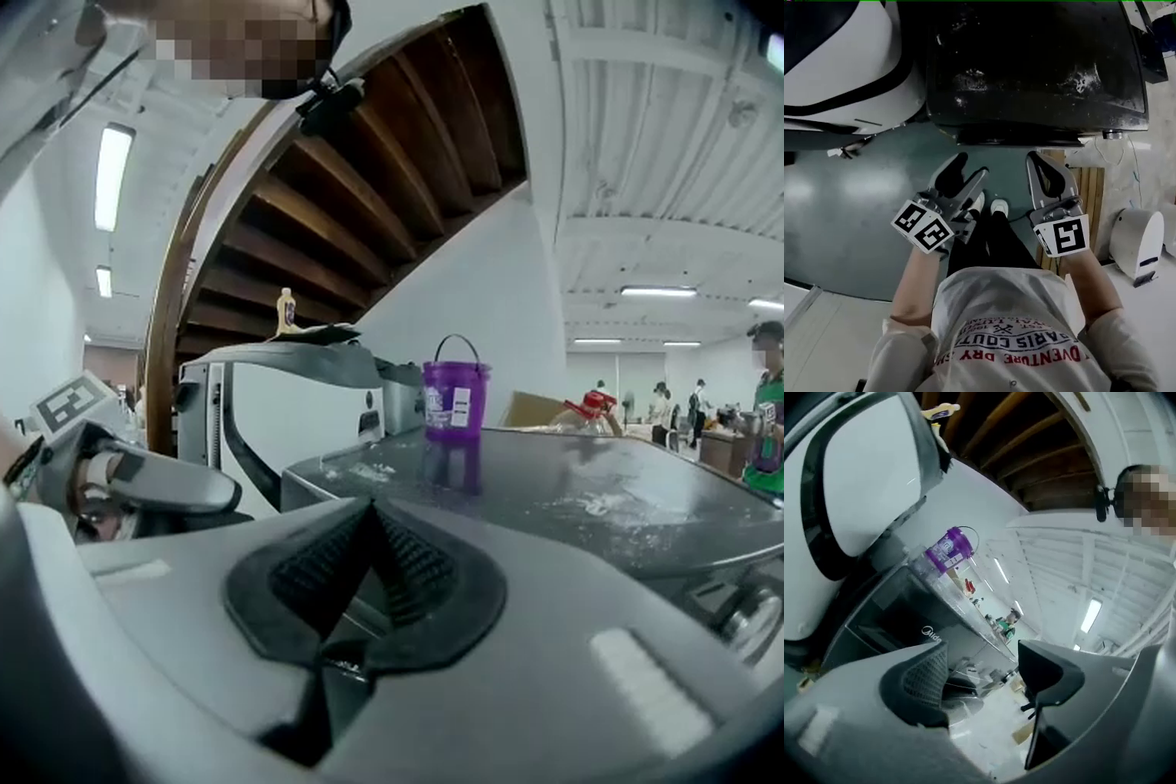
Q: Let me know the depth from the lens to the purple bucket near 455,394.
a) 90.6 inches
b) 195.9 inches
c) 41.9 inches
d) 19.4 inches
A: d
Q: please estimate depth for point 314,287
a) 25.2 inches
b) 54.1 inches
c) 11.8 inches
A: b
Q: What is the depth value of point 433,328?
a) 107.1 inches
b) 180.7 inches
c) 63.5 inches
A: c
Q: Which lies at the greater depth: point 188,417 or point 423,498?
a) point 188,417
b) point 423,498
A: a
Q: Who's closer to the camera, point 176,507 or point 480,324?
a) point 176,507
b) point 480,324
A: a
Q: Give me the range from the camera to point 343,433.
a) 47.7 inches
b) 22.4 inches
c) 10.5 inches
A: b
